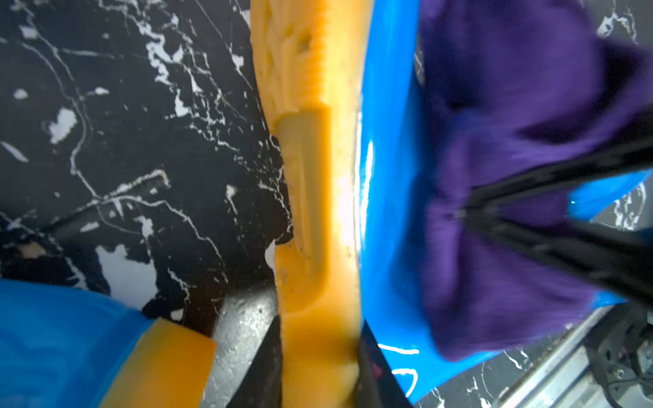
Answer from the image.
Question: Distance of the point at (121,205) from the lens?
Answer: 10.7 centimeters

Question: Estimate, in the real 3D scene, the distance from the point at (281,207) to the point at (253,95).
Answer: 5.7 centimeters

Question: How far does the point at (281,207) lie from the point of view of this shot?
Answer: 12.7 centimeters

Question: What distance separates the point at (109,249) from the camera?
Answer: 10.7 centimeters

